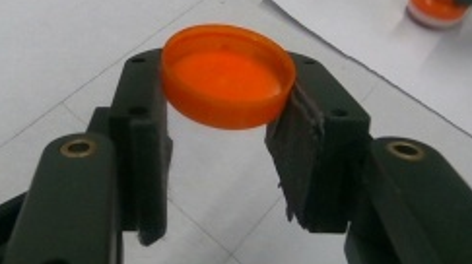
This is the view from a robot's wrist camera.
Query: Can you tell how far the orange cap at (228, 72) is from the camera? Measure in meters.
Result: 0.082 meters
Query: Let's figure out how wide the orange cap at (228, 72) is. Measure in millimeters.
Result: 26 millimeters
